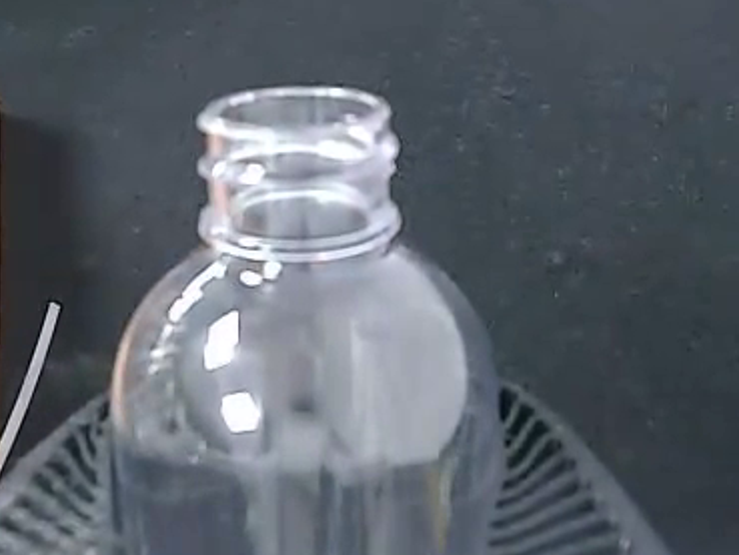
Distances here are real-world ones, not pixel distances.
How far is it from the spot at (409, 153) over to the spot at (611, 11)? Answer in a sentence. The segment joining the spot at (409, 153) and the spot at (611, 11) has a length of 7.8 centimetres.
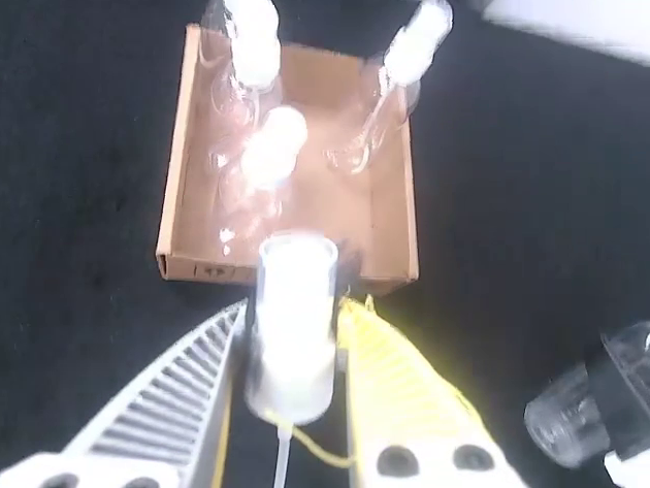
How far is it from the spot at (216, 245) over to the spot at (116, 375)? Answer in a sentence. The segment joining the spot at (216, 245) and the spot at (116, 375) has a length of 10.0 centimetres.
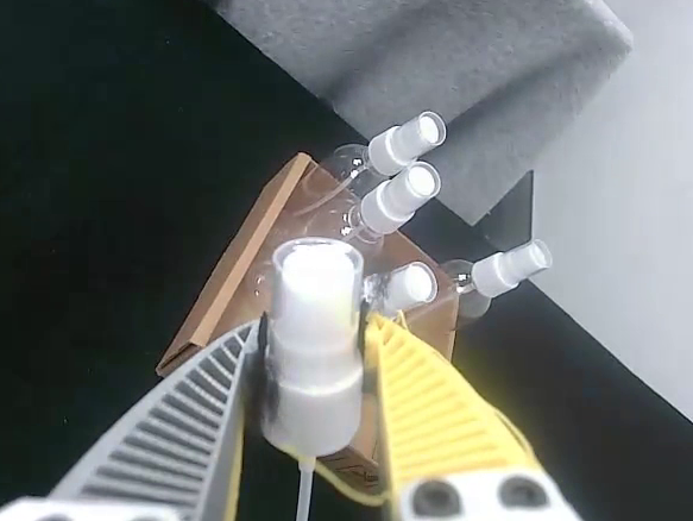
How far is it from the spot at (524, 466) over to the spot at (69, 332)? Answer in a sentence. The segment joining the spot at (524, 466) and the spot at (69, 332) has a length of 24.8 centimetres.
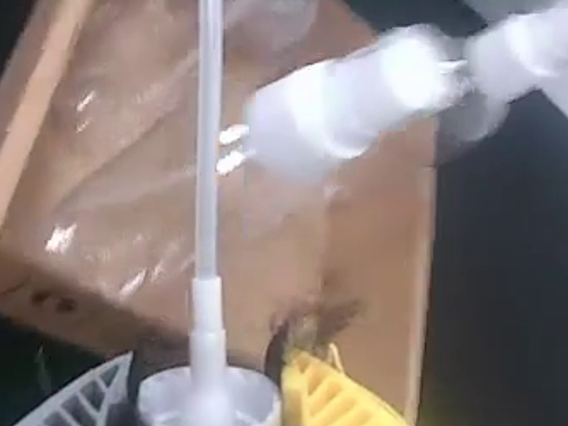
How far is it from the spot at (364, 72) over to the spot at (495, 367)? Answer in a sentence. The segment joining the spot at (364, 72) and the spot at (495, 367) has a length of 25.1 centimetres.
